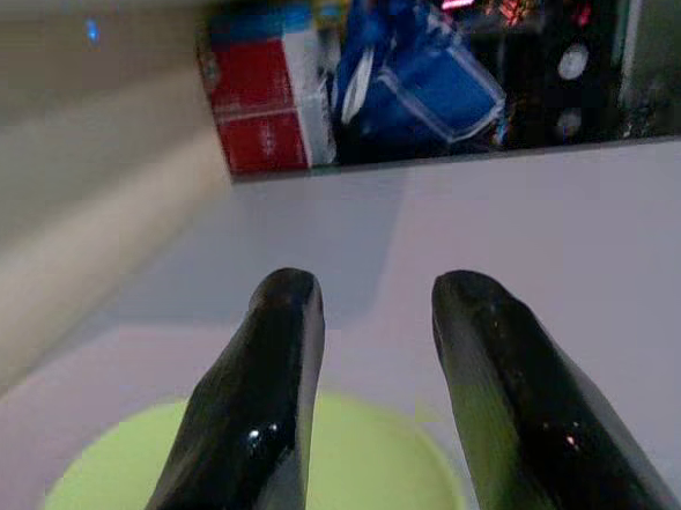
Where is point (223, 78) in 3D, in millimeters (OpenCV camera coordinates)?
(-186, -283, 752)

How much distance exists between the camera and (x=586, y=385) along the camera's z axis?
0.067 meters

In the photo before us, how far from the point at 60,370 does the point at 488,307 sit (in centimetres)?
42.9

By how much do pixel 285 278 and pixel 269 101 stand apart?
28.20 inches

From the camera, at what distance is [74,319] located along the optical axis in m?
0.501

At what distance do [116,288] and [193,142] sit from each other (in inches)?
11.06

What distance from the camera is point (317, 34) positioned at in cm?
81.7

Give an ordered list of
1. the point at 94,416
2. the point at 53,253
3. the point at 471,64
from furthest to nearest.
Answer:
1. the point at 471,64
2. the point at 53,253
3. the point at 94,416

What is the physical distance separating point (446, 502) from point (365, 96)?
644 millimetres

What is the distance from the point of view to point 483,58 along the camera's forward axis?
910 millimetres

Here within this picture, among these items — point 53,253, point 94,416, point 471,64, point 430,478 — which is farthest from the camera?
point 471,64

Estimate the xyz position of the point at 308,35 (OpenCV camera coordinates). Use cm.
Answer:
(-5.3, -36.6, 78.2)

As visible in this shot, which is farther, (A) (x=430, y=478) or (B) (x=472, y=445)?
(A) (x=430, y=478)

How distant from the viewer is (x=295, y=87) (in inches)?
29.17

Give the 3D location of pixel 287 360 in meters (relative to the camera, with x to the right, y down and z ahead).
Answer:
(-0.007, 0.015, 0.067)

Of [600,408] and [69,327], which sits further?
[69,327]

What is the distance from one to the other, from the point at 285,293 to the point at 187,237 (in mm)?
562

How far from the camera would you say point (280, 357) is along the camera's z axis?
0.067 meters

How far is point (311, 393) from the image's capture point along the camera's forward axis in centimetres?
7.6

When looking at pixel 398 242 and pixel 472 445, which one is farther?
pixel 398 242

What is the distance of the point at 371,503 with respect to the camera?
0.239m

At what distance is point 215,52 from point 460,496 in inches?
28.54

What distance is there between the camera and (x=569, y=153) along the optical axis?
65.0 centimetres
